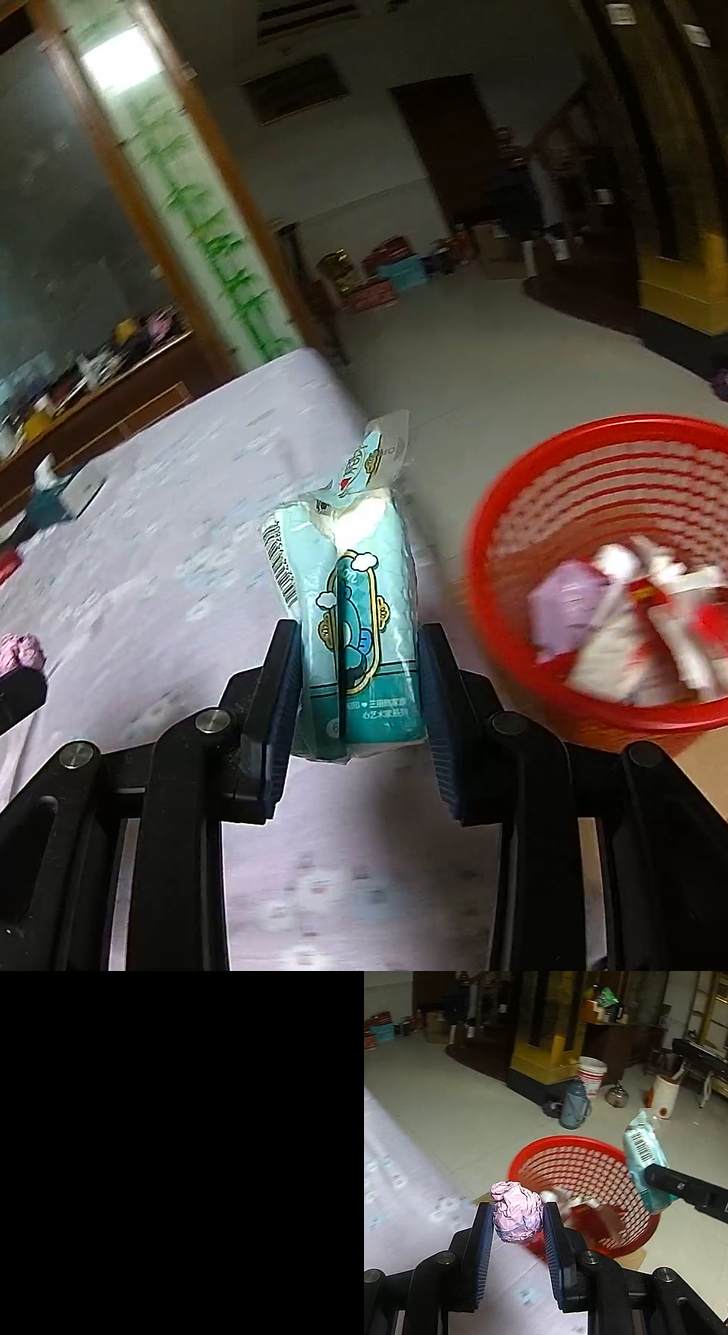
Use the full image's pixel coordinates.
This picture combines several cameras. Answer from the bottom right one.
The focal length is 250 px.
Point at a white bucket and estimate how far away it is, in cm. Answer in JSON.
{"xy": [593, 1076], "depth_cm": 221.9}
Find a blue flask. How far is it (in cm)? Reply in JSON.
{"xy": [575, 1105], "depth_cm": 175.9}
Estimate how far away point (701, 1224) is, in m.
1.24
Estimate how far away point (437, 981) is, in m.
3.86
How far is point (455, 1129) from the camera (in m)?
1.76
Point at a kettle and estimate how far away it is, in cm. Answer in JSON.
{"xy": [617, 1095], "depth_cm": 227.4}
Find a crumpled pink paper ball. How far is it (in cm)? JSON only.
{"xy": [516, 1217], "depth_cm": 11.3}
